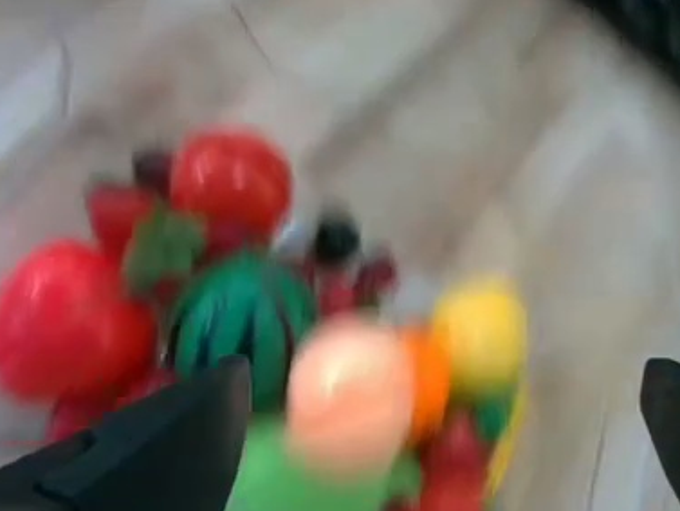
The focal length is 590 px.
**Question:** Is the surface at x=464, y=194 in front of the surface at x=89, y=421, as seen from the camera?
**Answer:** Nope.

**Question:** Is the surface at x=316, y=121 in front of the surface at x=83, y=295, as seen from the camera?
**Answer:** Nope.

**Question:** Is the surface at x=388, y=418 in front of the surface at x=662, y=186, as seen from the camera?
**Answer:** Yep.

